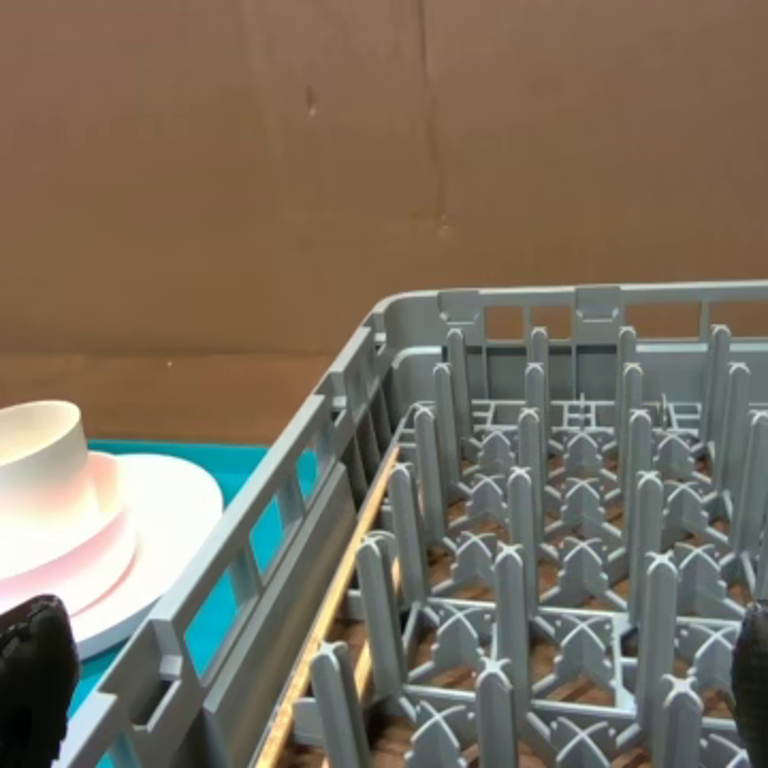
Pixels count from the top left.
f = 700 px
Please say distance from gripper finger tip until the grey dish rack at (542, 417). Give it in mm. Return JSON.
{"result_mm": 356}
